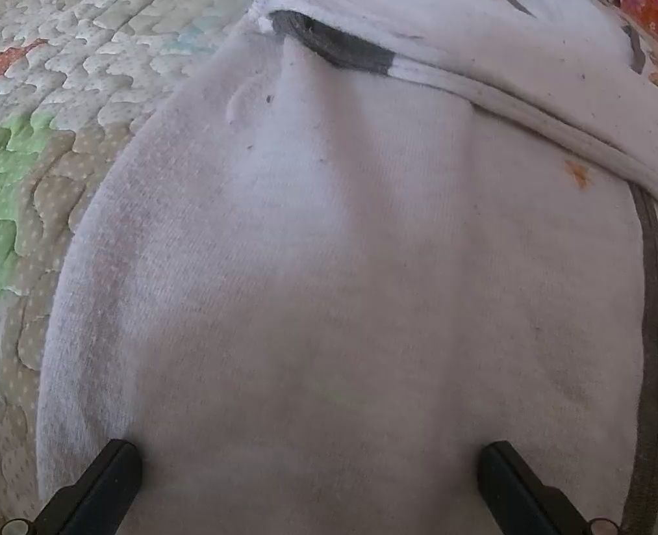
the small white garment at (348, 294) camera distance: 11.4 centimetres
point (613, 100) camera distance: 17.0 centimetres
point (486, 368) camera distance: 10.9 centimetres
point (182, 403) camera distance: 9.5 centimetres
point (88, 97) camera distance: 15.1 centimetres
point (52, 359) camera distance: 9.4 centimetres
